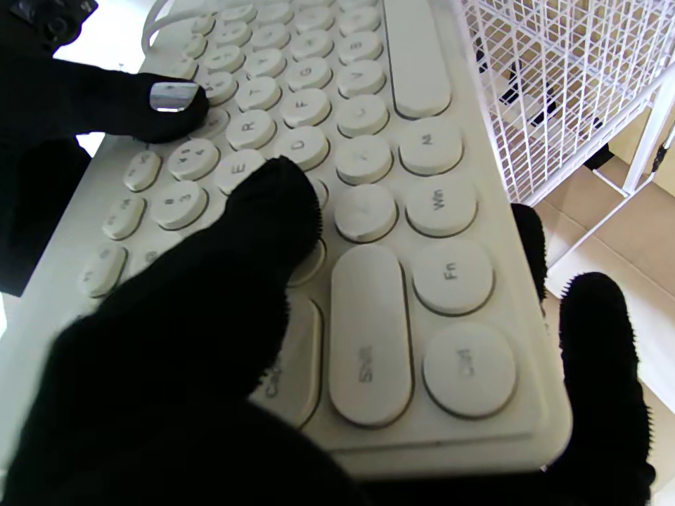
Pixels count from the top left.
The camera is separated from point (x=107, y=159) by 14.6 centimeters.
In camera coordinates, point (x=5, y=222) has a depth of 13.8 centimeters.
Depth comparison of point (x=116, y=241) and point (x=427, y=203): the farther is point (x=116, y=241).
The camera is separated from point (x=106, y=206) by 13.7 centimeters.
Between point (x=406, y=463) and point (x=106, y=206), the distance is 12.8 centimeters.
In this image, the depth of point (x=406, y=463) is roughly 6.9 centimeters.
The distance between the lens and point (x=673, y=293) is 36.4 centimeters.
